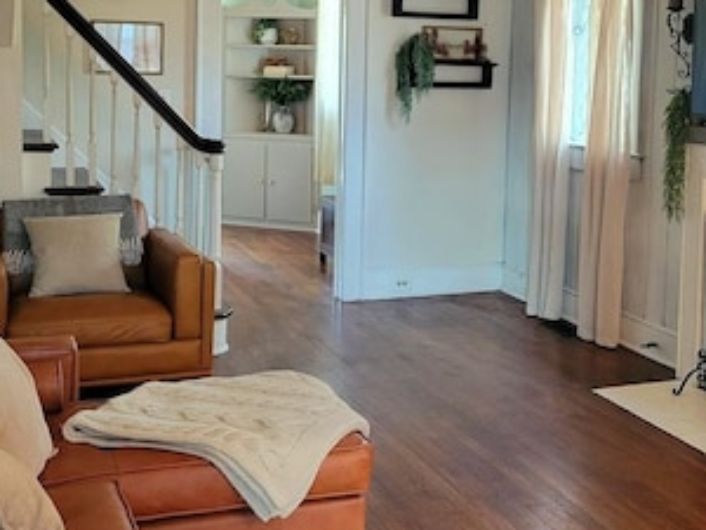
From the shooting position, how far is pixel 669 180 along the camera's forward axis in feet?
16.1

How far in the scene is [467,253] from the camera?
6848 mm

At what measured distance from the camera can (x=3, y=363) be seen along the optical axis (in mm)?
2685

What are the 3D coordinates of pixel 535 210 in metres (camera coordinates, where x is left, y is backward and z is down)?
(-1.08, -6.23, -0.32)

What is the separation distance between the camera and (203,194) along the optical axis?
5397 mm

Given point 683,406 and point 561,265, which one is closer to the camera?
point 683,406

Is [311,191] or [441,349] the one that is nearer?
[441,349]

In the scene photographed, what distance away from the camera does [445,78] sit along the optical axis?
6.54 metres

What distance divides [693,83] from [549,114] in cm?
135

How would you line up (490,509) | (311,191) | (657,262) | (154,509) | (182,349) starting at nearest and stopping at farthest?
(154,509), (490,509), (182,349), (657,262), (311,191)

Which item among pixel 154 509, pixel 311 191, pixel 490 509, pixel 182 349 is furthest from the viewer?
pixel 311 191

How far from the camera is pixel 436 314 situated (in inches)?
248

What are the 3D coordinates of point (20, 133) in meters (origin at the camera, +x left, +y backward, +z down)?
(1.53, -4.93, -0.61)

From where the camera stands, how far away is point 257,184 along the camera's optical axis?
30.5 feet

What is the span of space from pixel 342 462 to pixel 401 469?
1.08 metres

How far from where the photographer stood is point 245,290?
692 centimetres

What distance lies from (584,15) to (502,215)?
1500 mm

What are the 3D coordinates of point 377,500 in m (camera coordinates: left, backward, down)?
(-0.09, -3.71, 0.79)

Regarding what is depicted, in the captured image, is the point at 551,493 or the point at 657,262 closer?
the point at 551,493

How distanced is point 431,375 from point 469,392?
0.29 meters

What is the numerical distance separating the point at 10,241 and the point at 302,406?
7.11 feet

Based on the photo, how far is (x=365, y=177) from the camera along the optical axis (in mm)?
6511

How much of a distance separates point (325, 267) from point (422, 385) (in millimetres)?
2743
